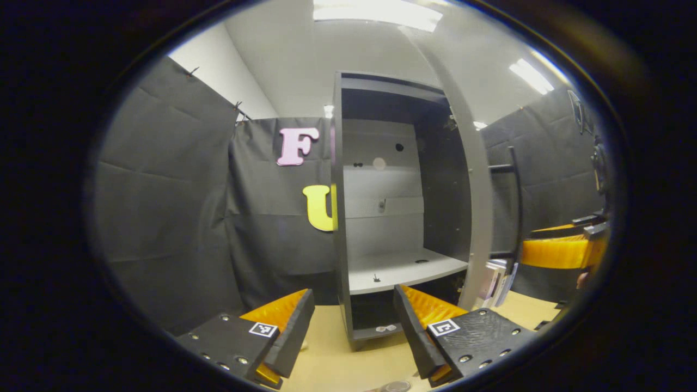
> Does the point at column 464, row 231 appear deeper in the image than the point at column 353, row 129?
no
> Tell which is farther away: the point at column 414, row 86 or the point at column 207, row 187. Tell me briefly.
The point at column 207, row 187 is further.
> How far off is the point at column 425, row 189 from whoever took this picture? Tell me briefly.
Its depth is about 723 mm.
> What's the camera depth reading for the point at column 357, row 184? Tell me briefly.
The point at column 357, row 184 sits about 724 mm away.
> Could you estimate how far the point at column 397, row 233 is from the camera? Tell me briefly.
The camera is 738 mm from the point at column 397, row 233.
> I'd like to know the distance between the point at column 353, row 129 and the point at column 414, row 86. Tell me briefly.
Somewhere around 352 mm.
